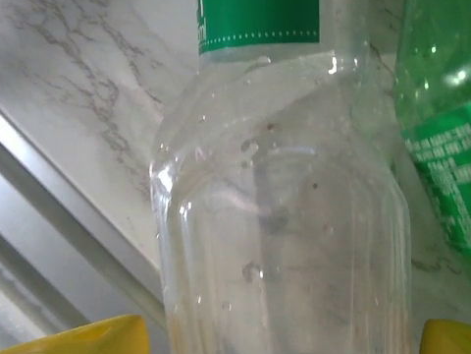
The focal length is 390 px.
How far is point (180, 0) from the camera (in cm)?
12.2
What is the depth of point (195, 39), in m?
0.124
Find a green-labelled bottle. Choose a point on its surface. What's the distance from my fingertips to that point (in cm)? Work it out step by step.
Where the fingertips would meet: pixel (284, 337), depth: about 9.3 cm
Green-labelled bottle: pixel (283, 264), depth: about 13.0 cm
Forward = object depth - fingertip depth = 13.0 - 9.3 = 3.7 cm
Right of the fingertips: about 0.0 cm
Down from the fingertips: about -1.1 cm
Straight-line distance = sqrt(forward^2 + right^2 + down^2) = sqrt(3.7^2 + 0.0^2 + (-1.1)^2) = 3.9 cm
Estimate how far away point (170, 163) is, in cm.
13.0
